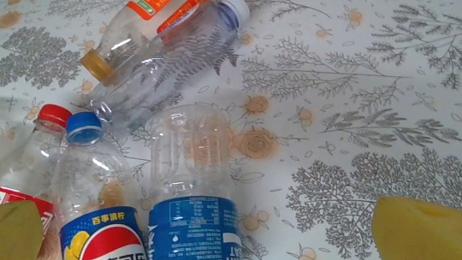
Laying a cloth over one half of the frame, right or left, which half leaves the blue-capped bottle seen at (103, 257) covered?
left
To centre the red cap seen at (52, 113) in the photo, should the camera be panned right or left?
left
